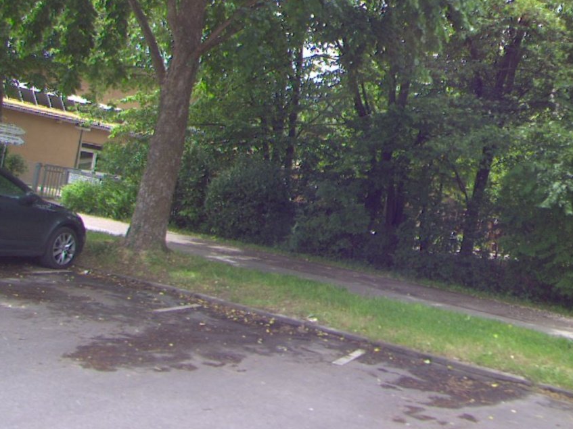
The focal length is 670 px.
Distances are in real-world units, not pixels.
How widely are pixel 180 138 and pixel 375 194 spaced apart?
1032 centimetres

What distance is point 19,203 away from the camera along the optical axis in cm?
1007

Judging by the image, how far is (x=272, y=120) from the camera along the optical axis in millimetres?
25977

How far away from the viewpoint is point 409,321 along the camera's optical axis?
873 cm

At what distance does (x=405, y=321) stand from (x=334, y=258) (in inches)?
334

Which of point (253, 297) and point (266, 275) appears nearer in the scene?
point (253, 297)

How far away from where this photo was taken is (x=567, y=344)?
28.0 feet

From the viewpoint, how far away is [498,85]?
76.7 ft

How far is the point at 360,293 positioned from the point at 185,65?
186 inches

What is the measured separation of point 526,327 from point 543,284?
413 centimetres

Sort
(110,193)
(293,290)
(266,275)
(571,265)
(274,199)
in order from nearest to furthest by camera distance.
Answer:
1. (293,290)
2. (266,275)
3. (571,265)
4. (274,199)
5. (110,193)

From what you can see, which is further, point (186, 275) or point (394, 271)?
point (394, 271)

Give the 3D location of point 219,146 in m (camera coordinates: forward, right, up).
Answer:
(21.24, -1.97, 2.02)

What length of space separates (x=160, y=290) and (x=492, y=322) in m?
4.80

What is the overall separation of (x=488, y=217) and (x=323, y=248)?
16.5 ft

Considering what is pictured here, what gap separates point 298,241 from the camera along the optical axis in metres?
17.9

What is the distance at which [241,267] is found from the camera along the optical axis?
40.8 feet

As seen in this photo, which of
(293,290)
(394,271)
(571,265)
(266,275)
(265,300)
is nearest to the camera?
(265,300)

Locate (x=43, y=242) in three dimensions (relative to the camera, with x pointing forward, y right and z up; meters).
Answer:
(10.46, -3.42, -0.39)

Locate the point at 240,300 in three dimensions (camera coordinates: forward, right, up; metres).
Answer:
(9.51, -0.60, -1.14)

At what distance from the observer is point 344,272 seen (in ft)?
47.4

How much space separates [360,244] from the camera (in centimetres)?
1751

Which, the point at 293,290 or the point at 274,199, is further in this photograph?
the point at 274,199
